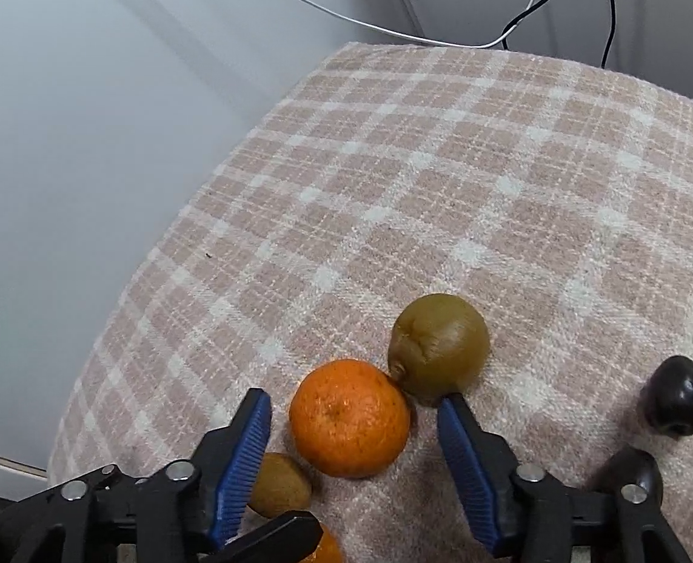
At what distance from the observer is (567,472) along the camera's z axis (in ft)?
0.29

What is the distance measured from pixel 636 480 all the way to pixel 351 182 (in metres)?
0.18

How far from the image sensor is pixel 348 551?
0.10 metres

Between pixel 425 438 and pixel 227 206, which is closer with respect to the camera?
pixel 425 438

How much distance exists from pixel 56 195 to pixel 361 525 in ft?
0.85

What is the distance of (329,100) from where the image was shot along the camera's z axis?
25.0cm

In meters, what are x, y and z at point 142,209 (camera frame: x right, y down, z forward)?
(-0.152, -0.056, 0.246)

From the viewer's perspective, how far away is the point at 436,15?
345 millimetres

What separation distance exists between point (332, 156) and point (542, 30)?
287 millimetres

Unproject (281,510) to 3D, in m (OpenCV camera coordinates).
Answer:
(-0.022, 0.076, 0.107)

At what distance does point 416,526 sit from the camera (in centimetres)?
10.0

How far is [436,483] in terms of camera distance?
0.348 ft

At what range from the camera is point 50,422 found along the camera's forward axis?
0.728 ft

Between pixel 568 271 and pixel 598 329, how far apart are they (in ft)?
0.08

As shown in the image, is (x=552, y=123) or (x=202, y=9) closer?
(x=552, y=123)

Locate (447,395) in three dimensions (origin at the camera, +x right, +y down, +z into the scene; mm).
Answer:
(31, 35, 108)

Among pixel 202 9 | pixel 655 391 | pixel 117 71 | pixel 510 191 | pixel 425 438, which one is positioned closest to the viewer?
pixel 655 391

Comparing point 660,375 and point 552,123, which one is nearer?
point 660,375

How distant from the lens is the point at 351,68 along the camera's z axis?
0.860 feet

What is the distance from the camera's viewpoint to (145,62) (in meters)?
0.20

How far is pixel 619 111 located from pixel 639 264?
0.309 ft

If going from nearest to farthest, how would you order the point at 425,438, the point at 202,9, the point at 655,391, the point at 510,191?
1. the point at 655,391
2. the point at 425,438
3. the point at 510,191
4. the point at 202,9

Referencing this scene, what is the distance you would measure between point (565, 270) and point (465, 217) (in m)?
0.05
